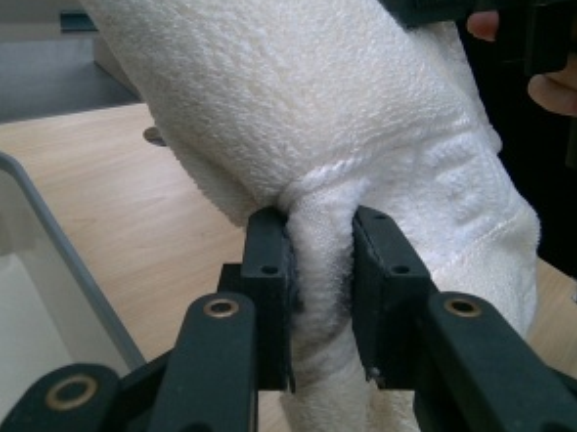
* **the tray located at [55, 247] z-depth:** 9.3 inches.
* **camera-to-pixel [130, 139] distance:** 19.1 inches.
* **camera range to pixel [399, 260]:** 3.2 inches.
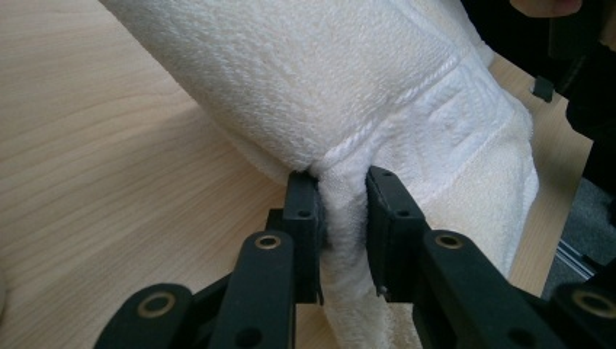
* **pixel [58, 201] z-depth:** 5.9 inches.
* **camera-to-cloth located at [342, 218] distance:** 3.7 inches.
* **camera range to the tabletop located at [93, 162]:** 6.5 inches.
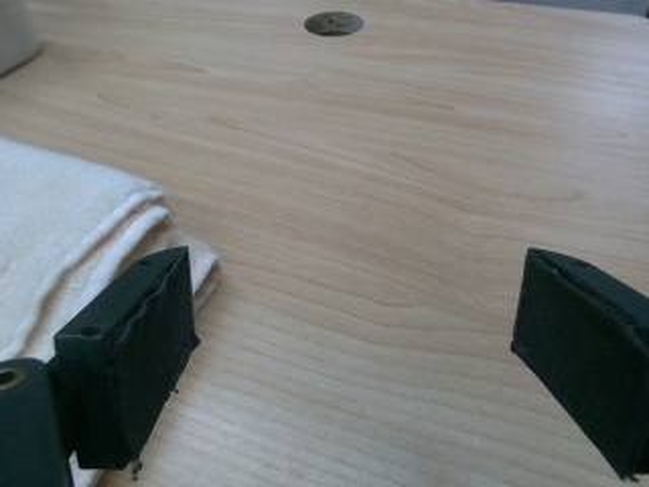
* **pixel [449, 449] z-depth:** 5.6 inches.
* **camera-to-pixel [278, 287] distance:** 7.4 inches.
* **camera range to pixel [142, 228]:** 5.9 inches.
